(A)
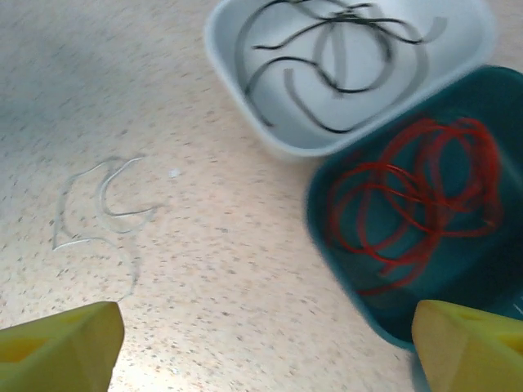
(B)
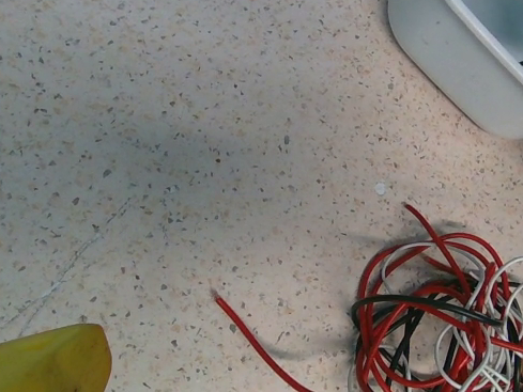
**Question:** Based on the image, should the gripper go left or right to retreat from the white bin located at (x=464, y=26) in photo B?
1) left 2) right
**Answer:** 1

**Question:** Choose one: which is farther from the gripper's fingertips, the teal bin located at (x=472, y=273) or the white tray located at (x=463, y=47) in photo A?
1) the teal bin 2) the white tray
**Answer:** 2

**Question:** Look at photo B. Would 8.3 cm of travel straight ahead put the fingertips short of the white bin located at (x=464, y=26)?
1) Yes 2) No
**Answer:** 1

